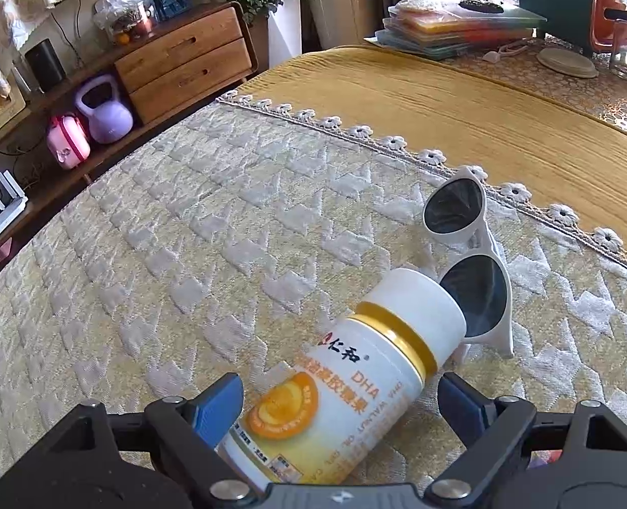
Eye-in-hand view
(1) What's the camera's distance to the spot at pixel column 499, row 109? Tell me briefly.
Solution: The spot at pixel column 499, row 109 appears at a camera distance of 300 mm.
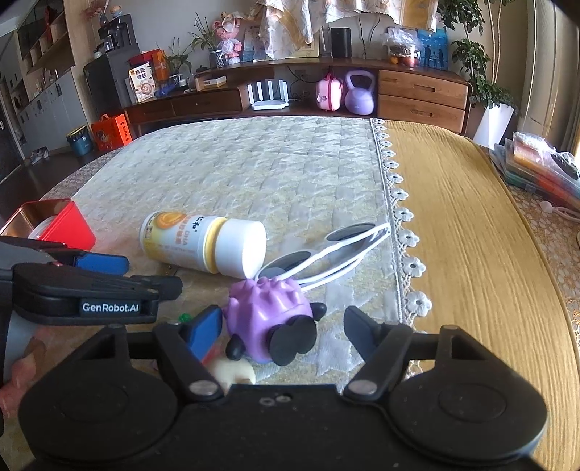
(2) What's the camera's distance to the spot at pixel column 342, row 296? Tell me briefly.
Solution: The spot at pixel column 342, row 296 appears at a camera distance of 191 mm.
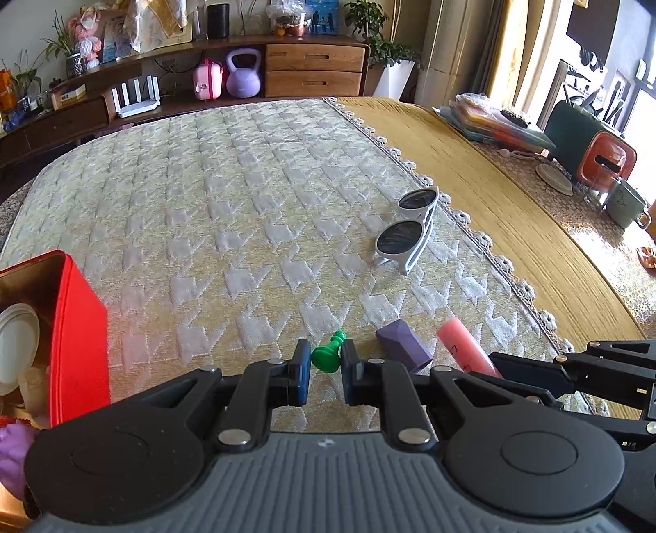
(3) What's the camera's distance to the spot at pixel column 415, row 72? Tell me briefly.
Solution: The spot at pixel column 415, row 72 appears at a camera distance of 1475 mm.
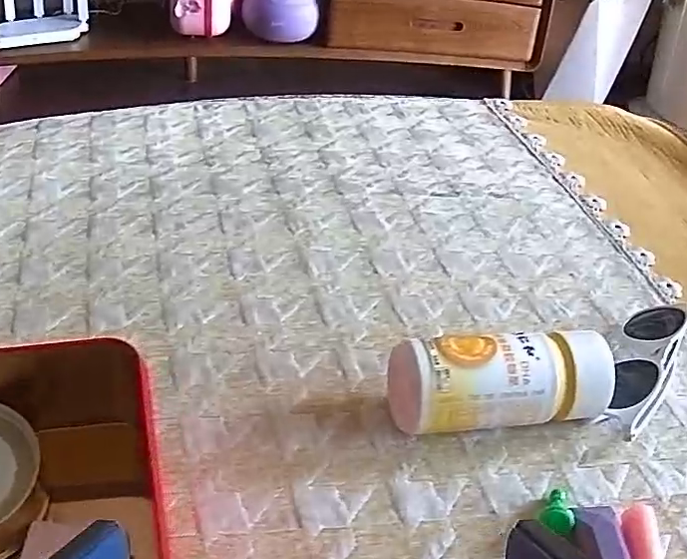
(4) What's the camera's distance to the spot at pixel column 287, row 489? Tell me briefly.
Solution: The spot at pixel column 287, row 489 appears at a camera distance of 320 mm.
